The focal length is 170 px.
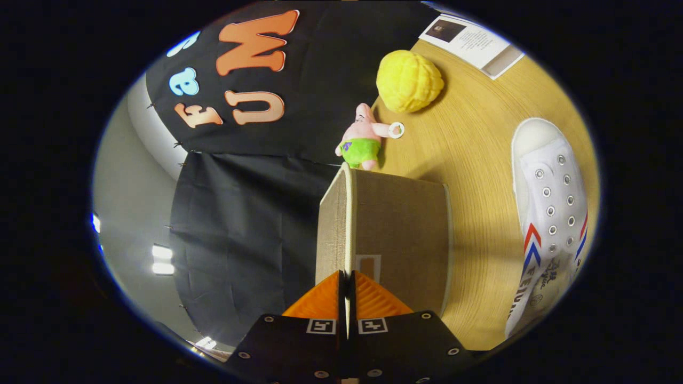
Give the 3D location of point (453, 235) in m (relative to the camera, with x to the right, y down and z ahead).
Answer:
(0.161, 0.063, 0.224)

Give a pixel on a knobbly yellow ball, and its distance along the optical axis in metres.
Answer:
(409, 80), 0.213 metres

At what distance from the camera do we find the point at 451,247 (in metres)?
0.218

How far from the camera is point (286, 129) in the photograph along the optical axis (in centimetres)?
86.9

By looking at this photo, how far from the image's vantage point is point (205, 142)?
0.903 m

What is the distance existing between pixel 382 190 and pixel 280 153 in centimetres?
110.8

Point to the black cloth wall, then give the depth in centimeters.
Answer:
[240,230], 91.0 centimeters

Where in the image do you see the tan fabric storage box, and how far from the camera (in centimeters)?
(398, 234), 18.8 centimeters

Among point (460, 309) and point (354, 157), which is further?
point (354, 157)

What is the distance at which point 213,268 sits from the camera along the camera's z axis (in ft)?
2.595

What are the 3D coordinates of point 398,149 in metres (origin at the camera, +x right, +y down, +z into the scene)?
(0.129, -0.144, 0.408)

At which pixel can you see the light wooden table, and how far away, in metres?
[469, 155], 0.203 metres

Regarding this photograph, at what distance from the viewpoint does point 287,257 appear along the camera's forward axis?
919mm

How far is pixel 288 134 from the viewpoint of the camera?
914 millimetres

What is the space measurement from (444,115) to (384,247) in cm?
27.9

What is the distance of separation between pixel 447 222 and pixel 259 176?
1.102m

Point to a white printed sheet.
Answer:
(469, 42)

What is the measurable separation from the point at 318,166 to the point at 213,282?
1178mm

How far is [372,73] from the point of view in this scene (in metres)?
0.485

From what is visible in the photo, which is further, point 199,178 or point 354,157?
point 199,178

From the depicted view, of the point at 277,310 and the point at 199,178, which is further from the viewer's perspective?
the point at 199,178

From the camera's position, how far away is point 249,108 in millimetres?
669
